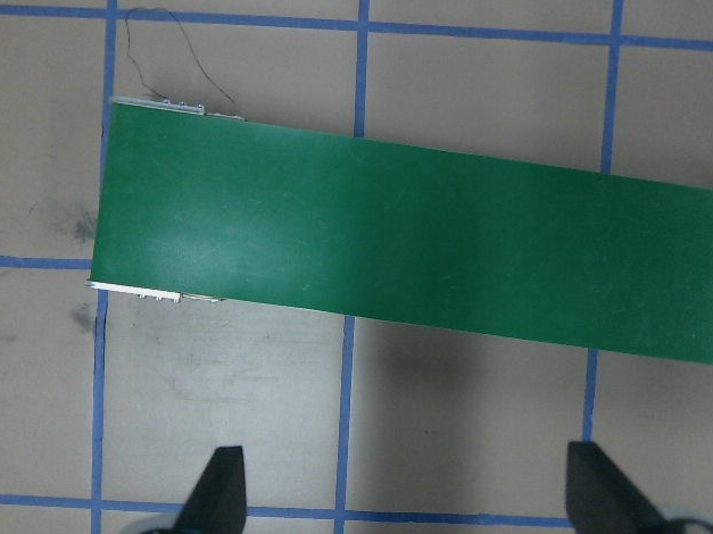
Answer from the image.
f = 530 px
[request] 1000 mm — is the spot at (x=483, y=140) closer than that to the camera? Answer yes or no.
[reply] yes
[request] 1300 mm — is the spot at (x=36, y=500) closer than that to the camera? Answer yes or no.
[reply] yes
[request] 200 mm — is the spot at (x=412, y=405) closer than that to the camera? Answer yes or no.
[reply] no
[request] 900 mm — is the spot at (x=36, y=72) closer than that to the camera? Answer yes or no.
[reply] yes
[request] 1000 mm — is the spot at (x=24, y=239) closer than that to the camera? Answer yes or no.
[reply] yes
[request] 1100 mm — is the spot at (x=514, y=216) closer than that to the camera? Answer yes or no.
[reply] yes
